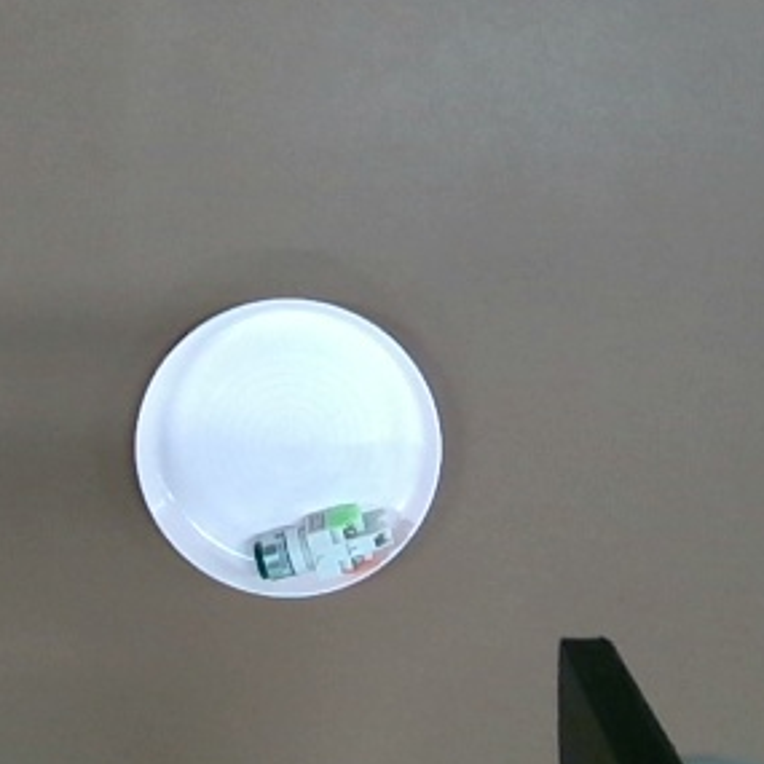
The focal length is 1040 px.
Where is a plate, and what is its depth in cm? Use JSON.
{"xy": [290, 414], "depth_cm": 63.8}
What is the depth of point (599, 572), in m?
0.65
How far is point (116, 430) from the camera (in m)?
0.64
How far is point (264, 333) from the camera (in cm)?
63.2
